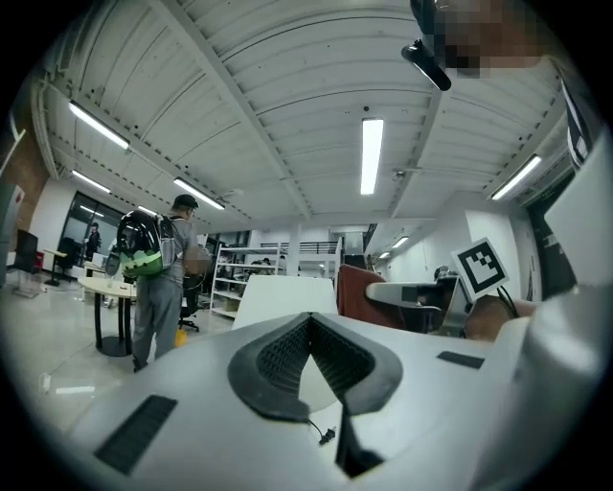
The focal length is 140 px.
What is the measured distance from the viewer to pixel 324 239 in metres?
6.319

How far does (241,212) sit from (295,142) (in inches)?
105.73

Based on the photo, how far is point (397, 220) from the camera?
306.4 cm

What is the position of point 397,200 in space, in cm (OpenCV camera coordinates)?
(177.3, -83.5, 249.2)

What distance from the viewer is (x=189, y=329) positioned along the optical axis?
1977 mm

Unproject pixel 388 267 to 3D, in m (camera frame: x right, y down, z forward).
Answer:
(3.214, 0.926, 5.242)

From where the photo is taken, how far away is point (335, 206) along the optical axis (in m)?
3.266

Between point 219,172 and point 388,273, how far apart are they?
6.397 m

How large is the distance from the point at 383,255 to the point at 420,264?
1.437m

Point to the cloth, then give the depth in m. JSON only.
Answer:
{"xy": [356, 292], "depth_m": 0.215}

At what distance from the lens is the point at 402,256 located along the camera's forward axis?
4703 millimetres

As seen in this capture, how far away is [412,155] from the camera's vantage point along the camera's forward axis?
162.5cm

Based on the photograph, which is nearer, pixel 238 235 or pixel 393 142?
pixel 393 142

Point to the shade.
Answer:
(283,298)

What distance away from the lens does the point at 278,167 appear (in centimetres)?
195.7

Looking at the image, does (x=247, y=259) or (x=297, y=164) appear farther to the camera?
(x=247, y=259)

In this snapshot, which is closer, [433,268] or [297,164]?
[297,164]

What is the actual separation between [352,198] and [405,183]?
109.4 cm

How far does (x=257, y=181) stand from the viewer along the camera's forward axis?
257.2 cm
